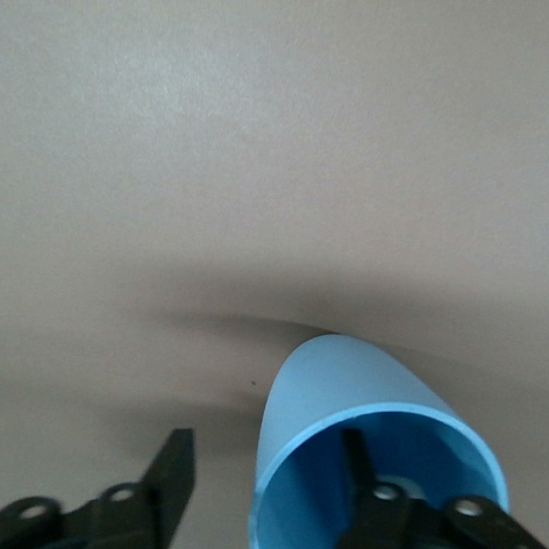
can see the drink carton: No
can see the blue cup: Yes
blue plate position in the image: Can't see any blue plate
